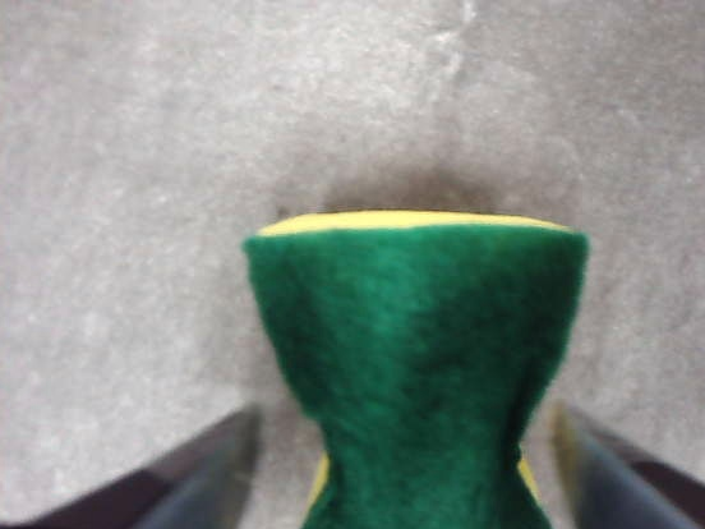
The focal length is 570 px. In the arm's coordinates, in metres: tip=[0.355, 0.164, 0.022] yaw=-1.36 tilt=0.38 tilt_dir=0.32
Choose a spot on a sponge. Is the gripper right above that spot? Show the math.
Sponge: at (418, 321)
Where the gripper would land: (408, 416)
Offset right in the picture ≈ 0.003 m
Offset up in the picture ≈ 0.023 m
Picture right, in the arm's axes = (cos(yaw), sin(yaw)) = (cos(-1.36), sin(-1.36)) = (0.209, -0.978)
Picture up, in the arm's axes = (-sin(yaw), cos(yaw)) = (0.978, 0.209)
Move = offset right × picture right + offset up × picture up = 0.003 × (0.209, -0.978) + 0.023 × (0.978, 0.209) = (0.023, 0.002) m
Goal = tip + move = (0.355, 0.164) + (0.023, 0.002) = (0.378, 0.166) m
Distance to move = √(0.023² + 0.002²) = 0.023 m
Lined up (within 0.02 m)? 0.023 ≥ 0.02, so no
